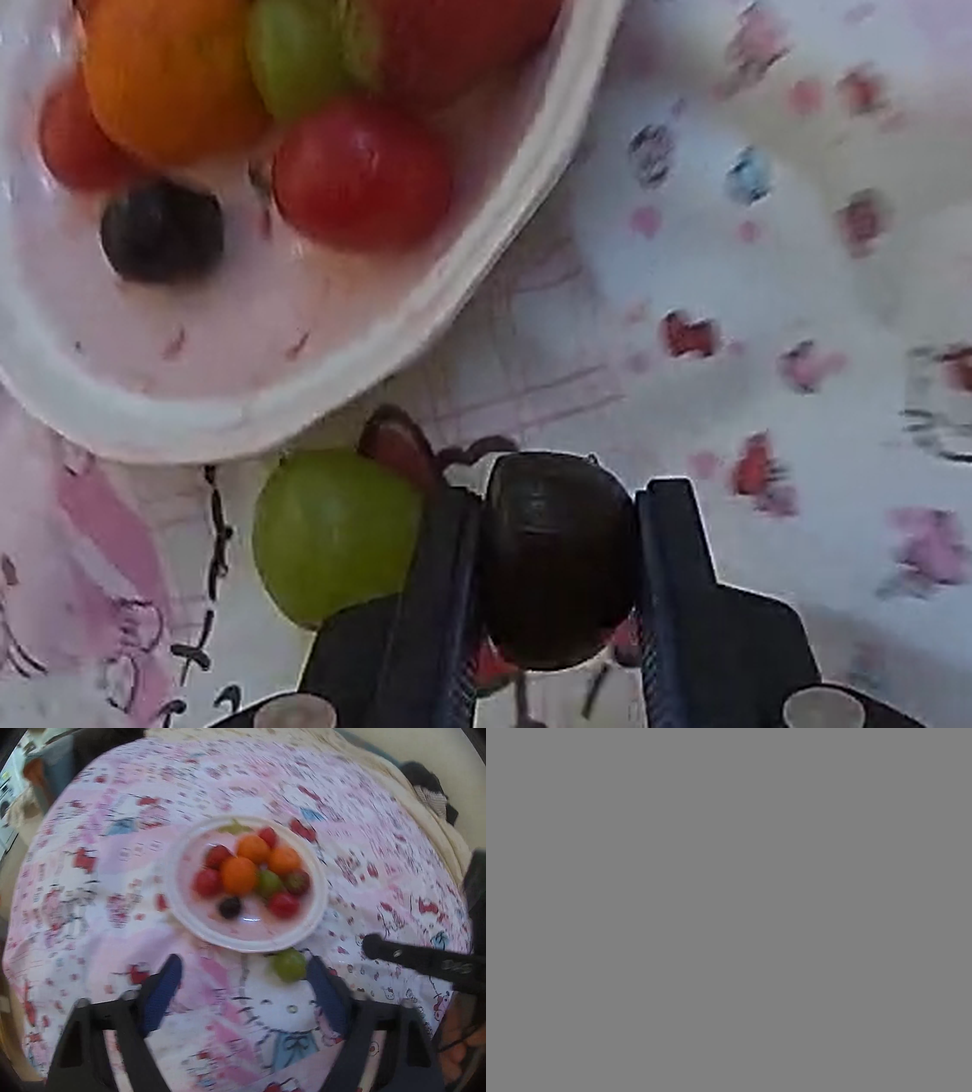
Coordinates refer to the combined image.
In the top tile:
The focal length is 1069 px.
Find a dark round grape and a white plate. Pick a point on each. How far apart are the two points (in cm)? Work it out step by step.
Dark round grape: at (551, 560), depth ≈ 10.9 cm
White plate: at (189, 361), depth ≈ 21.7 cm
Offset across the image ≈ 7.8 cm
Depth offset = 21.7 - 10.9 = 10.8 cm
Straight-line distance = √(offset across the image² + depth offset²) = √(7.8² + 10.8²) = 13.3 cm
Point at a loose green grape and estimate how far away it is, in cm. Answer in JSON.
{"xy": [336, 533], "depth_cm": 17.2}
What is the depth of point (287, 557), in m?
0.174
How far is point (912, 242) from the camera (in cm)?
14.5
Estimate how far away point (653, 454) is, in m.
0.168
